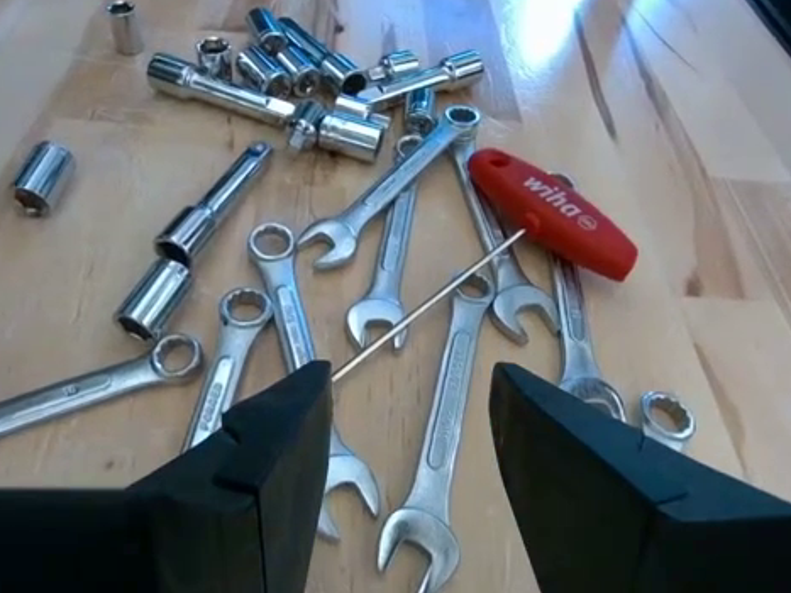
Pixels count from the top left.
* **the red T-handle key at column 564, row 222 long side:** 7.7 centimetres
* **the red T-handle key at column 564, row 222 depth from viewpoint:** 20.9 centimetres
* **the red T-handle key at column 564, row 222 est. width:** 2.5 centimetres
